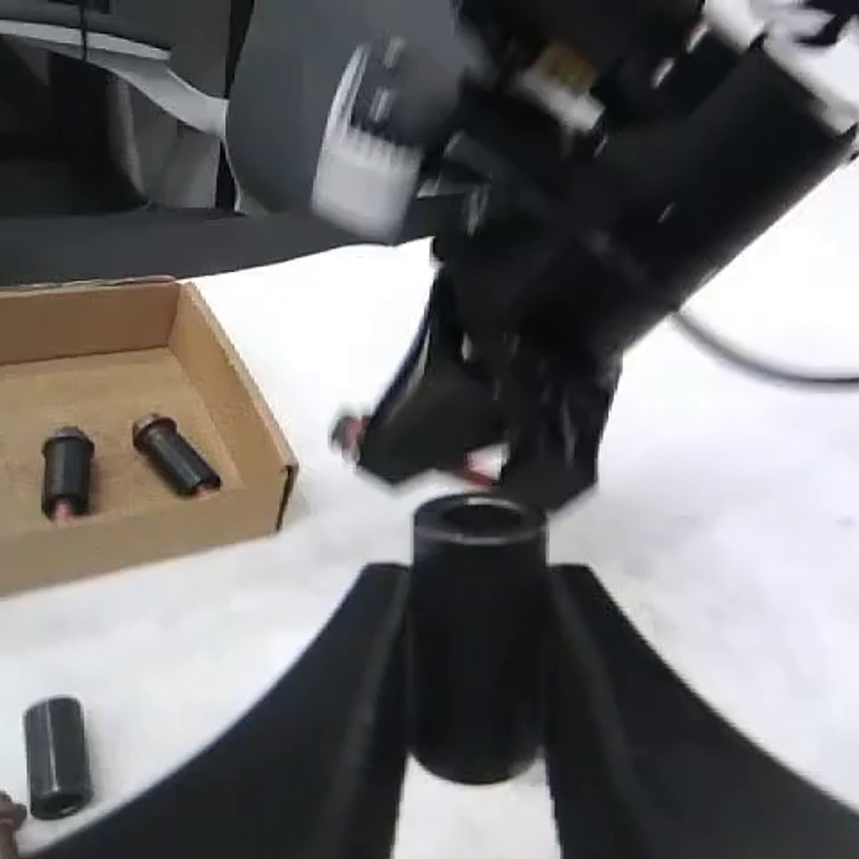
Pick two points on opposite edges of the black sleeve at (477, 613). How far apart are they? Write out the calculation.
True size ~ 3.5 cm
Edge pixels: (477, 494), (477, 784)
Apparent size = 784 - 494 = 290 px
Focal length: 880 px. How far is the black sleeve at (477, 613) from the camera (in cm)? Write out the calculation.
Distance = focal length * true size / apparent size = 880 * 3.5 / 290 = 10.6 cm
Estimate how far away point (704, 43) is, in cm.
23.4
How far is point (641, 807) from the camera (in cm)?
6.5
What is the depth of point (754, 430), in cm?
54.1
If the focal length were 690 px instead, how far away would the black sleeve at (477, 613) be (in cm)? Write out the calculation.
Distance = focal length * true size / apparent size = 690 * 3.5 / 290 = 8.3 cm
